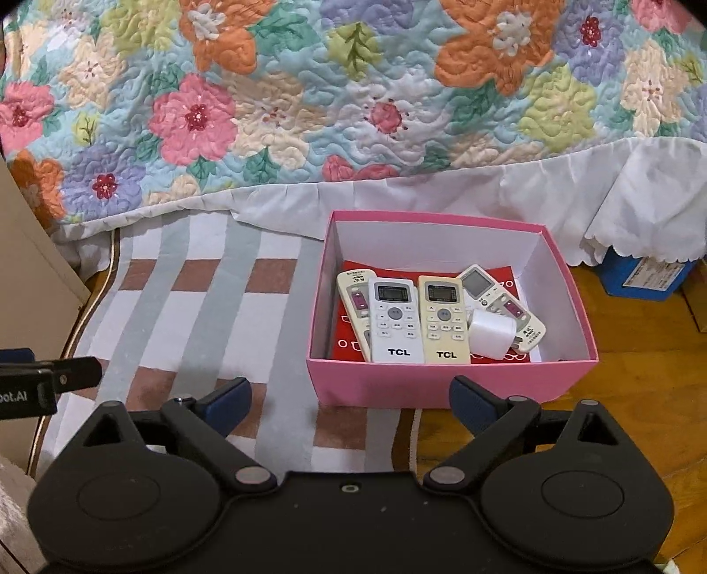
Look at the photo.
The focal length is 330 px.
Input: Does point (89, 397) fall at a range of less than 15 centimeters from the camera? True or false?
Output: false
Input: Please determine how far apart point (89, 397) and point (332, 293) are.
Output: 40.0 centimeters
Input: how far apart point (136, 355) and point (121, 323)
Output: 8.2 centimeters
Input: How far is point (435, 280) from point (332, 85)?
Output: 26.5 centimeters
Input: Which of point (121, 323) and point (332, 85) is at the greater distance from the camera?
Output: point (121, 323)
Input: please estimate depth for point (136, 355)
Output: 40.6 centimeters
